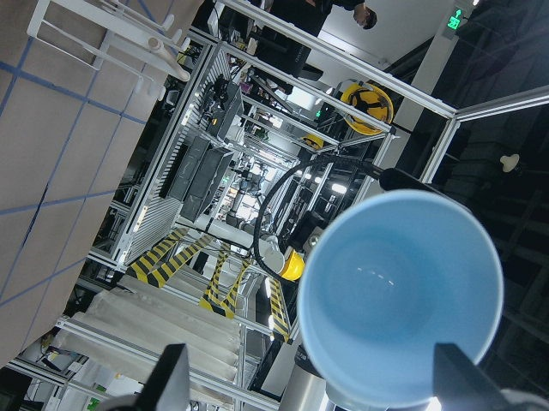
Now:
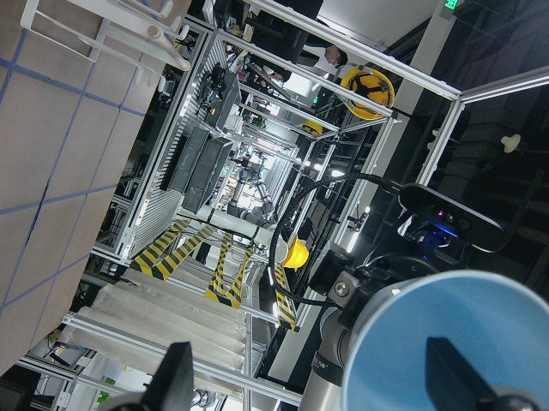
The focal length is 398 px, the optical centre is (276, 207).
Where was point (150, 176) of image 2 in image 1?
[150, 183]
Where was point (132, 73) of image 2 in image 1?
[134, 82]
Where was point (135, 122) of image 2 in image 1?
[135, 130]
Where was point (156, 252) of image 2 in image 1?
[153, 259]
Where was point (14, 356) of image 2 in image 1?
[5, 358]
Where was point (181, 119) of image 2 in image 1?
[182, 128]
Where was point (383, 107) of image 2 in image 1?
[382, 122]
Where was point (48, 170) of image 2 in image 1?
[48, 174]
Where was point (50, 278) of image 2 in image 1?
[45, 281]
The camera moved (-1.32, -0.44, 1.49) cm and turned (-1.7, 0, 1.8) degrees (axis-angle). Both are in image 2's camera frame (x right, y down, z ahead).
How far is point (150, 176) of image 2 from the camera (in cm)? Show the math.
In image 1: (150, 183)
Lens distortion: small
Corrected for the turn = (150, 183) rotated by (1.7, 0, -1.8) degrees = (149, 175)
Parallax in x = 149 − 150 = -1 px, too small to triangulate
Depth by eye ≈ 182.6 cm
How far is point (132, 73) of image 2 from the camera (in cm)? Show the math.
In image 1: (134, 82)
Lens distortion: small
Corrected for the turn = (134, 82) rotated by (1.7, 0, -1.8) degrees = (129, 73)
Parallax in x = 129 − 132 = -3 px, too small to triangulate
Depth by eye ≈ 100.6 cm
